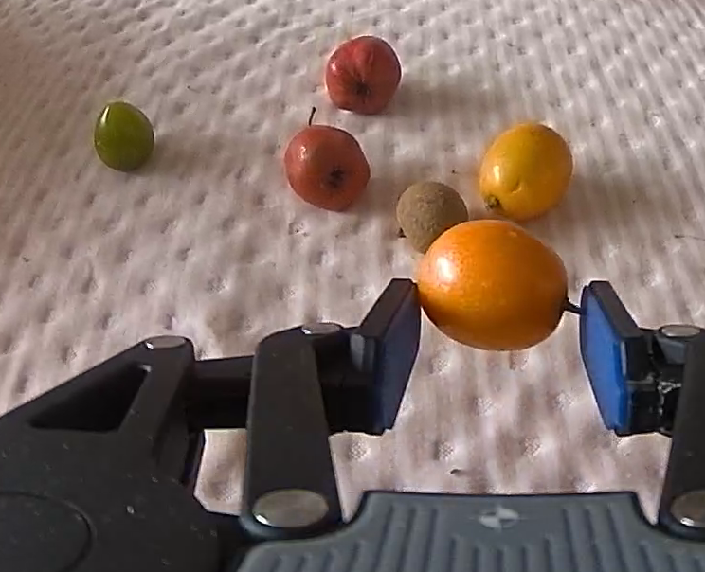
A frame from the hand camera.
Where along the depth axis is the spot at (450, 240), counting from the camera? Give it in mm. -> 153 millimetres
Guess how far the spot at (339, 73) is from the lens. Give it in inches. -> 11.4 inches
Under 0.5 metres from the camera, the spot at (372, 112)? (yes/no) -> Yes
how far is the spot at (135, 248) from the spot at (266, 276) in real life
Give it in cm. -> 5.6 centimetres
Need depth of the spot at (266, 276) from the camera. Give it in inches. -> 9.8 inches
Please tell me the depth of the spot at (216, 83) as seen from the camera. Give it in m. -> 0.330 metres
